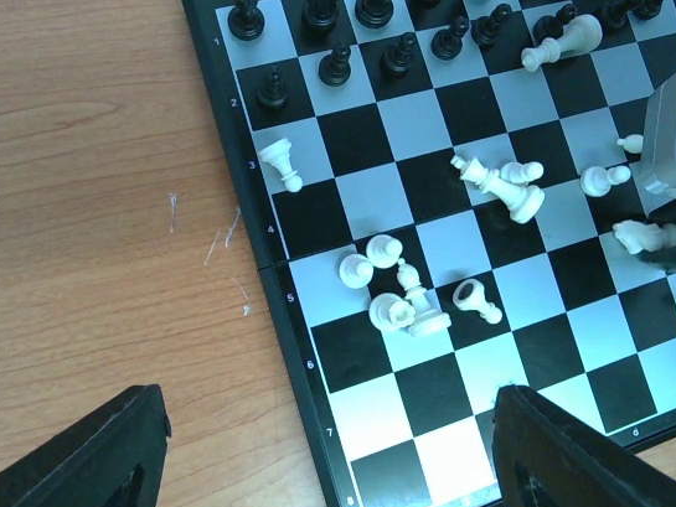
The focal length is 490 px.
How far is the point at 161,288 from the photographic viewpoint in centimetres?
23.1

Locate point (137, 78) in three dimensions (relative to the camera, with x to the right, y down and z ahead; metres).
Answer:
(-0.101, -0.088, 0.238)

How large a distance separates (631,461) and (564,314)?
19.8 centimetres

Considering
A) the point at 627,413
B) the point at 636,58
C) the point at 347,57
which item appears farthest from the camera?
the point at 636,58

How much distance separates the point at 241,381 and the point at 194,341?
3.0cm

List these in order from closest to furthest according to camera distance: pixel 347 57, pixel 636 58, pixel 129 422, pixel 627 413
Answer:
pixel 129 422, pixel 347 57, pixel 627 413, pixel 636 58

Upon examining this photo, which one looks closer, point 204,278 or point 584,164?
point 204,278

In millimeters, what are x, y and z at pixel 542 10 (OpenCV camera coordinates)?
(112, -133, 262)

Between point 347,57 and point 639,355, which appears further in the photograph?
point 639,355

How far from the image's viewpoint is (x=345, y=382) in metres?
0.226

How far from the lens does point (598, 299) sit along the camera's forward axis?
0.252 meters

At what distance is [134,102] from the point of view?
237 millimetres

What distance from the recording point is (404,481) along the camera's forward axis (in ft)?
0.742

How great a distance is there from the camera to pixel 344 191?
0.234 m

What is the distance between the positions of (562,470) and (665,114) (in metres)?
0.150

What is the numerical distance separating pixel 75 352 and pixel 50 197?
7.4cm

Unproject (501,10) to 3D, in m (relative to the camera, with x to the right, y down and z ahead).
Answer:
(0.079, -0.118, 0.232)

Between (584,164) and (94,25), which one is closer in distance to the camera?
(94,25)

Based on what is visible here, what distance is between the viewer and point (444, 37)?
24.1 cm

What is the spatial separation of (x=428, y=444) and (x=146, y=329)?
143 millimetres

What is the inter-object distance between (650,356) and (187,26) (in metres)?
0.294

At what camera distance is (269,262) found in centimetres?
22.5

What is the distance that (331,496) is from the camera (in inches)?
8.71
